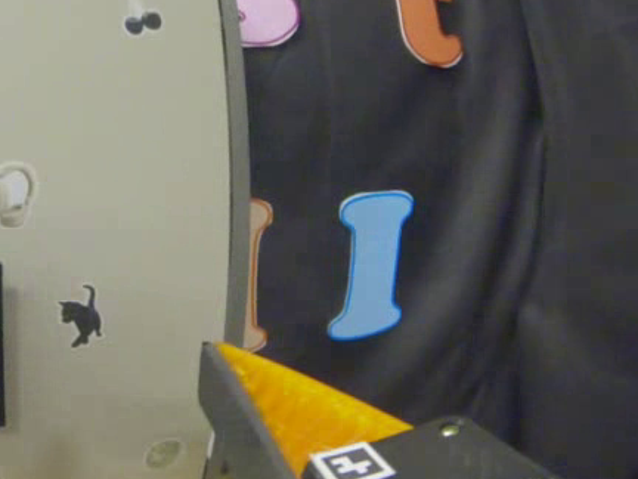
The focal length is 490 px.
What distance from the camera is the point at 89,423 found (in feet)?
1.11

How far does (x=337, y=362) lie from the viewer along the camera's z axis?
93.5 cm

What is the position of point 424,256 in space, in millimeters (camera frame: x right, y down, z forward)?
(220, 44, 960)

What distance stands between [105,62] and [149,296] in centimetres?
21.6

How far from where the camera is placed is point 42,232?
289 millimetres

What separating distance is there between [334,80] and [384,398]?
72.6cm

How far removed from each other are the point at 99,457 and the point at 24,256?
222mm

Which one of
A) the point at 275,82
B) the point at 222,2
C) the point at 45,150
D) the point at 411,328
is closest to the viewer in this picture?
the point at 45,150

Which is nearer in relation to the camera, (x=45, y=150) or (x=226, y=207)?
(x=45, y=150)

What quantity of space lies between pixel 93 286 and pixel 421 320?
2.560 feet

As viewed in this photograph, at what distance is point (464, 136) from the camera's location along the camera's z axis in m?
0.96

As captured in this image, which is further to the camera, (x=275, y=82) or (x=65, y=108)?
(x=275, y=82)

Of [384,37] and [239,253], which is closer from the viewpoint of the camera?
[239,253]

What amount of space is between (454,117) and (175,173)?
74.0cm

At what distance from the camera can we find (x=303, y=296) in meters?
0.88

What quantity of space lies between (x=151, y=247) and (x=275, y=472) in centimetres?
29.6

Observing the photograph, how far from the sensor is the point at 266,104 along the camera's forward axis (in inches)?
31.45

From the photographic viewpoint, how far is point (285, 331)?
2.892 ft

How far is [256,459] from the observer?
11.0 cm

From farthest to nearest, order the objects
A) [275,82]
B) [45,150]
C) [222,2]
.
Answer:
[275,82] > [222,2] > [45,150]

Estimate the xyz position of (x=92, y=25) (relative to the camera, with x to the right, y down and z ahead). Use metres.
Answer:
(-0.163, -0.188, 0.299)

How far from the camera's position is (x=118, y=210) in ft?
1.09

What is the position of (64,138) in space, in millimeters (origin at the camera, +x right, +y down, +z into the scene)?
(-179, -81, 293)
